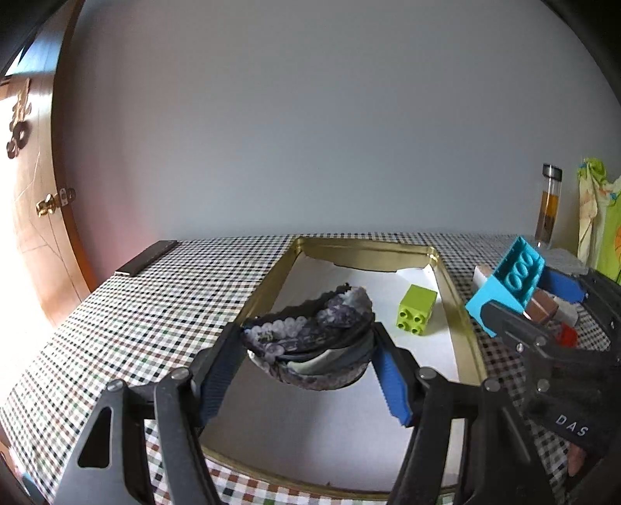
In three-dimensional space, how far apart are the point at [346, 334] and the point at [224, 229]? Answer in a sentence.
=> The straight-line distance between the point at [346, 334] and the point at [224, 229] is 480 millimeters.
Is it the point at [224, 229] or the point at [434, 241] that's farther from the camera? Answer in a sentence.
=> Comparing the point at [434, 241] and the point at [224, 229], the more distant object is the point at [224, 229].
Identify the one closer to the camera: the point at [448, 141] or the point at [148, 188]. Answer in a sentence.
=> Between the point at [148, 188] and the point at [448, 141], the nearer to the camera turns out to be the point at [448, 141].
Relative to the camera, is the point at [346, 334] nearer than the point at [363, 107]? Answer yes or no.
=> Yes
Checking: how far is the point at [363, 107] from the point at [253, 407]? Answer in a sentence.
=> Measured point to point, the point at [363, 107] and the point at [253, 407] are 486 millimeters apart.
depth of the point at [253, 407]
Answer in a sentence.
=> The point at [253, 407] sits 154 millimeters from the camera.
